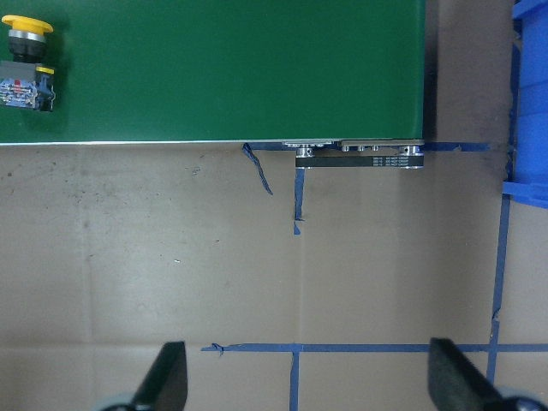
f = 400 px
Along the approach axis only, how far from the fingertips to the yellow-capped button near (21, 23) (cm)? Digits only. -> 21.0
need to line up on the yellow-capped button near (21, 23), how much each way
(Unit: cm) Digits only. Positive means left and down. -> (23.9, -20.2)
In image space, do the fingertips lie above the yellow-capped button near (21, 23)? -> no
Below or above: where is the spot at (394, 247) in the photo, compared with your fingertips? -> above
